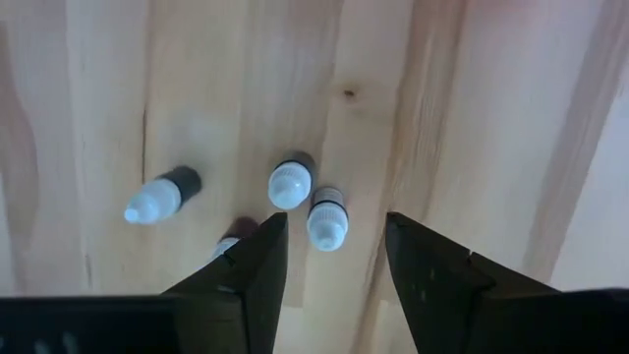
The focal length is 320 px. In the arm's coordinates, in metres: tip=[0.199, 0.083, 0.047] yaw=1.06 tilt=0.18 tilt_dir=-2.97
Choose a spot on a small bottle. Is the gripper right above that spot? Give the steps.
Small bottle: at (167, 192)
Spot straight below the gripper: (345, 195)
Error right in the picture ≈ -0.079 m
Error up in the picture ≈ 0.004 m
Picture right, in the arm's axes = (cos(yaw), sin(yaw)) = (cos(1.06), sin(1.06)) = (0.489, 0.872)
Picture up, in the arm's axes = (-sin(yaw), cos(yaw)) = (-0.872, 0.489)
Move = error right * picture right + error up * picture up = -0.079 * (0.489, 0.872) + 0.004 * (-0.872, 0.489) = (-0.042, -0.067) m
New position = tip + move = (0.199, 0.083) + (-0.042, -0.067) = (0.157, 0.016) m
Length of the move = sqrt((-0.042)^2 + (-0.067)^2) = 0.079 m
Lined up (within 0.02 m)? 0.079 >= 0.02, so no
